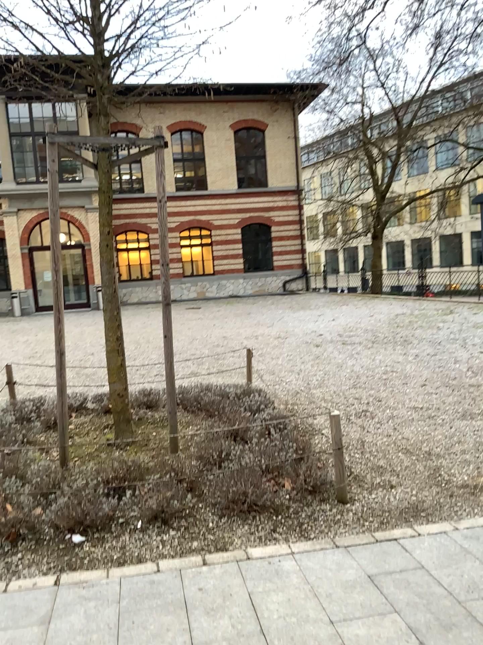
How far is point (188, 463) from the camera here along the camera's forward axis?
150 inches

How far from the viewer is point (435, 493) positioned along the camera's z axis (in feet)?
11.5

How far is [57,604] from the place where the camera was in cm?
247

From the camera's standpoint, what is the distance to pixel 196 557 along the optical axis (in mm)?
2891

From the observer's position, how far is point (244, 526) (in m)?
3.20

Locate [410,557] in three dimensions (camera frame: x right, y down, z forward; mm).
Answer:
(880, 1250, 2766)

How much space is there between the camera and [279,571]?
268 centimetres

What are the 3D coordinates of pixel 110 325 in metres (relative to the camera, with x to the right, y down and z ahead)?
(-1.08, 0.08, 4.42)

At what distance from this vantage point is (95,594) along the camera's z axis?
255cm

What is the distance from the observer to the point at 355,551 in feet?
9.34

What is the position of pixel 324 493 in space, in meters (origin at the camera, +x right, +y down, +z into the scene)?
(0.56, 1.19, 3.56)

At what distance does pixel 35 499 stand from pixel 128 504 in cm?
59

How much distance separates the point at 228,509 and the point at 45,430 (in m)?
1.85

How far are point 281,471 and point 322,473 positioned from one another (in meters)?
0.28

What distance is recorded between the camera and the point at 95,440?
14.0 feet
